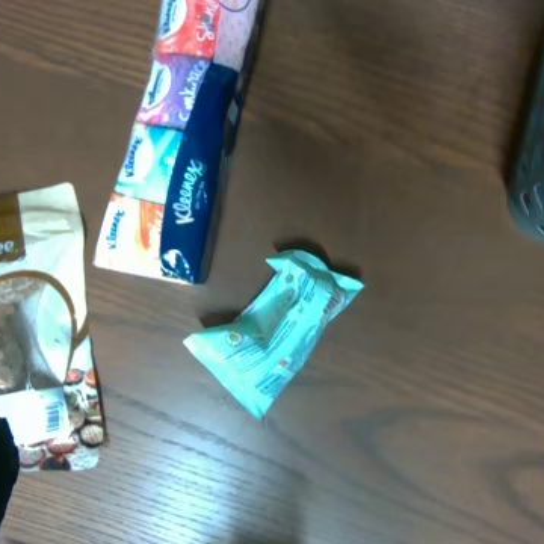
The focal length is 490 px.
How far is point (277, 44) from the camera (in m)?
0.41
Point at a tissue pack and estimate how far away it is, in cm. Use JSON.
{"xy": [183, 151], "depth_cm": 33.9}
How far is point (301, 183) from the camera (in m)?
0.40
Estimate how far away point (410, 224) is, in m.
0.39
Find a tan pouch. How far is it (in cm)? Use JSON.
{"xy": [2, 327], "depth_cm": 37.2}
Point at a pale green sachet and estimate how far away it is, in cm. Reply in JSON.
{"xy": [274, 328], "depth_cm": 35.3}
